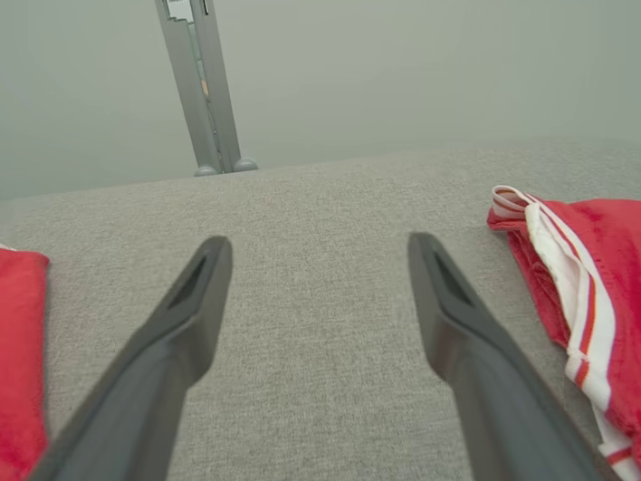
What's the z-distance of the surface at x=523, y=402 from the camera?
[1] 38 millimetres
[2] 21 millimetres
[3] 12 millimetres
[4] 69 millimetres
4
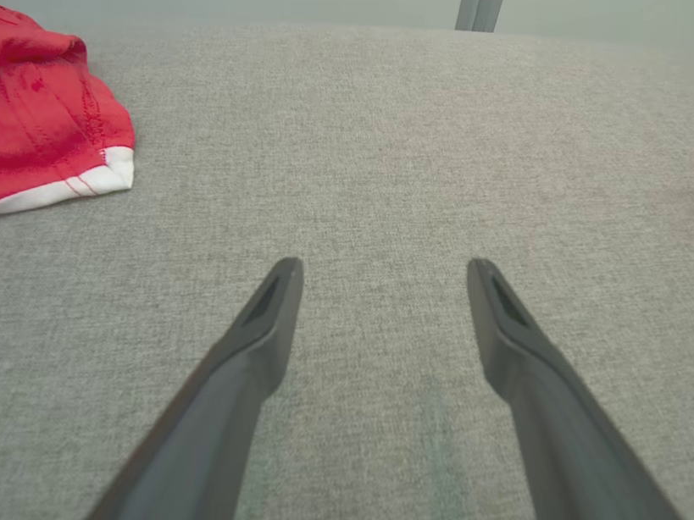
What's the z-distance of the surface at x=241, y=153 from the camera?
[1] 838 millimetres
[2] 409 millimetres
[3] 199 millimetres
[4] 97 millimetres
3
